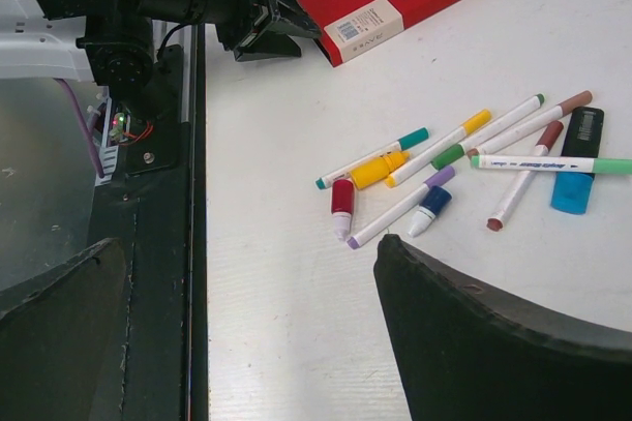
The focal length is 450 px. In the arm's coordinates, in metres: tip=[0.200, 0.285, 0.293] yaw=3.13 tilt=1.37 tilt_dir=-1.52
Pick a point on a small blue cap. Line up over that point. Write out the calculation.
Small blue cap: pixel (573, 184)
Spot straight below the gripper: (349, 358)
Gap right in the image ~ 0.204 m
Gap up in the image ~ 0.127 m
Image right, in the arm's axes = (cos(yaw), sin(yaw)) = (cos(3.13), sin(3.13)) = (-1.000, 0.012)
Image up, in the arm's axes = (-sin(yaw), cos(yaw)) = (-0.012, -1.000)
Move = gap right * image right + gap up * image up = 0.204 * (-1.000, 0.012) + 0.127 * (-0.012, -1.000) = (-0.206, -0.125) m
New position = tip + move = (0.200, 0.285) + (-0.206, -0.125) = (-0.006, 0.160) m
Length of the move = sqrt((-0.206)**2 + (-0.125)**2) = 0.241 m
Lined up before moving (within 0.02 m)? 0.241 >= 0.02, so no
